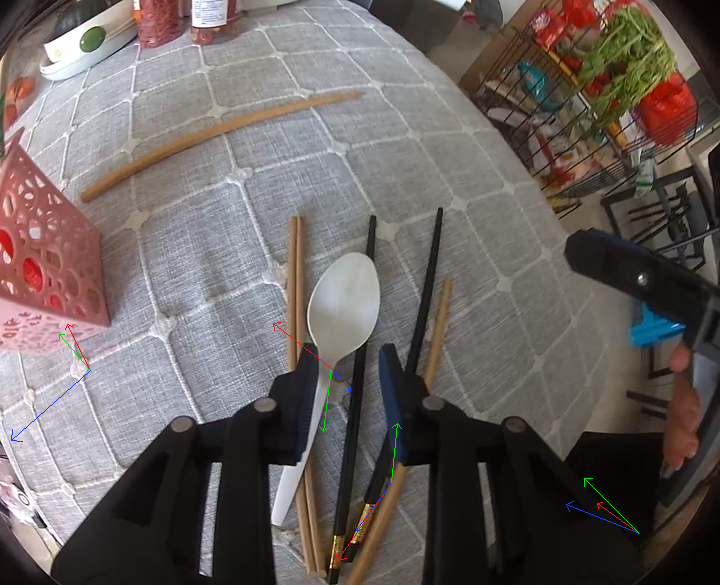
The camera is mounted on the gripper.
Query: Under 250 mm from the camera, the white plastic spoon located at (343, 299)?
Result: yes
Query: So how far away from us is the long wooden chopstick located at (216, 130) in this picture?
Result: 158 mm
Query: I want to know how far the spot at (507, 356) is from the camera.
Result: 167 mm
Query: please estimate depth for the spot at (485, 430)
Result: 69 mm
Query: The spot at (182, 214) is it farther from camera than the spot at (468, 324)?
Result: no
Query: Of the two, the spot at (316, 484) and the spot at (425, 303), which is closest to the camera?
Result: the spot at (316, 484)
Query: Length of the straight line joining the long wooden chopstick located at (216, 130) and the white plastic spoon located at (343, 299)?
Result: 148 mm
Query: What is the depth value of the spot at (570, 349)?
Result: 185 mm
